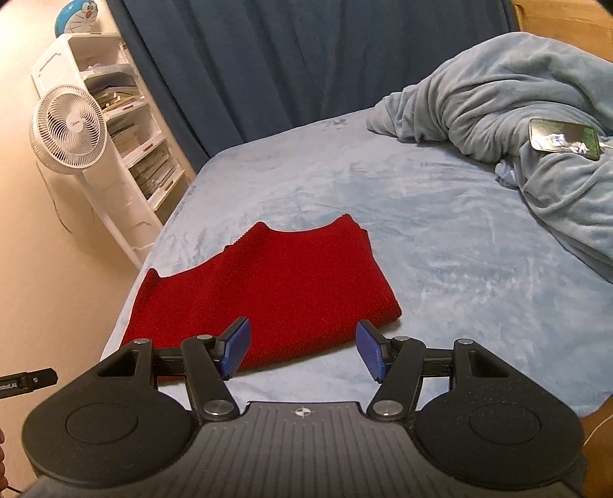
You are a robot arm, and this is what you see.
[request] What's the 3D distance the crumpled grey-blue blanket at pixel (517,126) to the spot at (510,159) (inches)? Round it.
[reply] 4 inches
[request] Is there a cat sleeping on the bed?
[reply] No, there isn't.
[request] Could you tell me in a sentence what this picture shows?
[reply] A black two-fingered gripper is over a bed with a pale blue sheet, where a red cloth lies spread out near a bunched-up grey-blue blanket, with a fan and white shelves to the left.
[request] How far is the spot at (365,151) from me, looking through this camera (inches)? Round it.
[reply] 36 inches
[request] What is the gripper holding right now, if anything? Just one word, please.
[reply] Nothing
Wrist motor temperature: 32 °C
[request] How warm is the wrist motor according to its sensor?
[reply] The wrist motor is at 32 °C.
